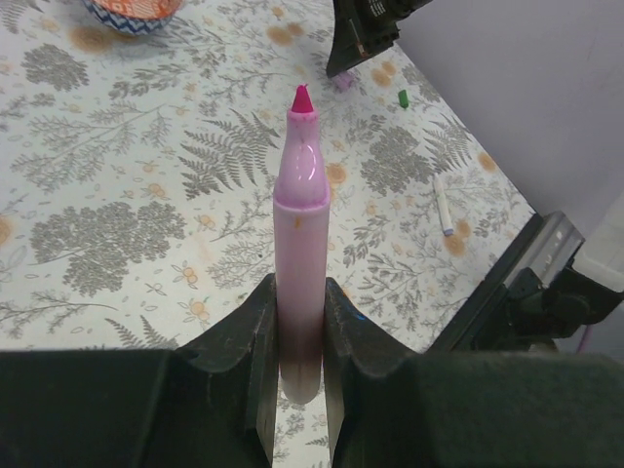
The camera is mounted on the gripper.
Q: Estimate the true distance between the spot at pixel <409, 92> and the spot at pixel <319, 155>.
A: 63.8 centimetres
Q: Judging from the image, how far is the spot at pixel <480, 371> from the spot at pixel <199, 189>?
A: 40.6 centimetres
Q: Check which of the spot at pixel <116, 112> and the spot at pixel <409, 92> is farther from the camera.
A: the spot at pixel <409, 92>
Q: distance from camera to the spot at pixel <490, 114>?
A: 69.7 centimetres
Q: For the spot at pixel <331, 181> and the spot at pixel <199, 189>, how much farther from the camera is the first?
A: 8.5 centimetres
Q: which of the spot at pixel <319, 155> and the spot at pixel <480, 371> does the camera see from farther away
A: the spot at pixel <319, 155>
